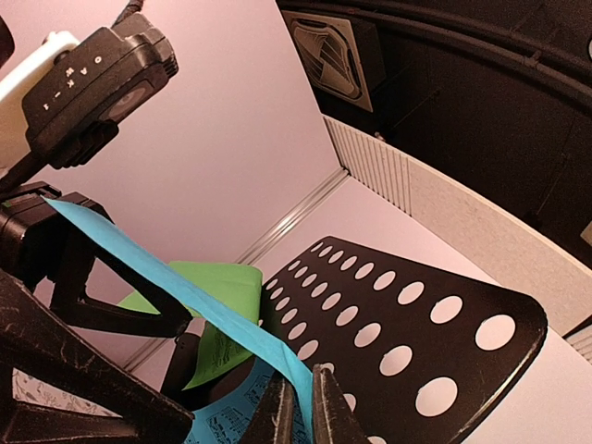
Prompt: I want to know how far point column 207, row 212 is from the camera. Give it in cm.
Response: about 72.5 centimetres

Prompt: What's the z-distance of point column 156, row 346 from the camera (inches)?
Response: about 33.4 inches

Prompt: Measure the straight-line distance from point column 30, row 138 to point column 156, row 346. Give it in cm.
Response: about 95.0 centimetres

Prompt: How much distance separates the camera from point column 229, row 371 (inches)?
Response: about 11.8 inches

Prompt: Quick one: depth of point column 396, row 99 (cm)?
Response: about 281.1 centimetres

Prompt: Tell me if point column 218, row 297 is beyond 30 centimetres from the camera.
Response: yes

